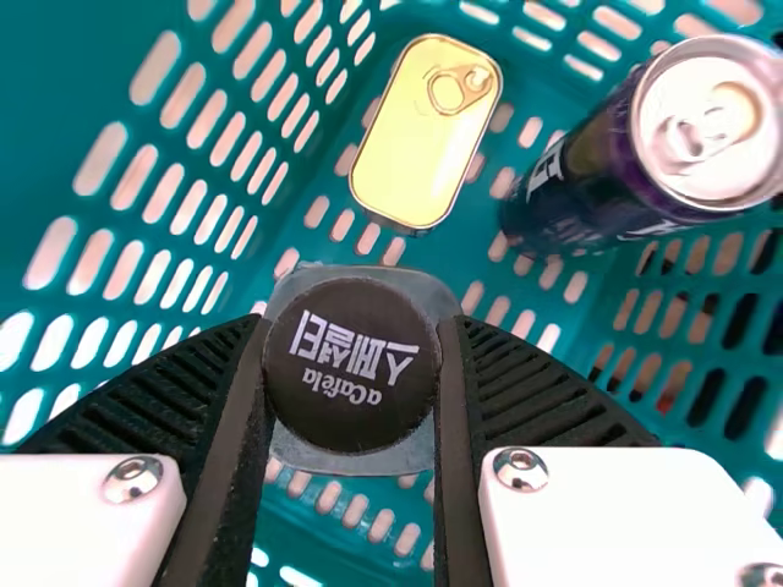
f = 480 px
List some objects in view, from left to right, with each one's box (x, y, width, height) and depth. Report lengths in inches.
teal plastic basket: [0, 0, 783, 585], 6.9 in
gold sardine tin: [349, 34, 153, 200], 9.7 in
dark purple beverage can: [500, 35, 283, 221], 5.7 in

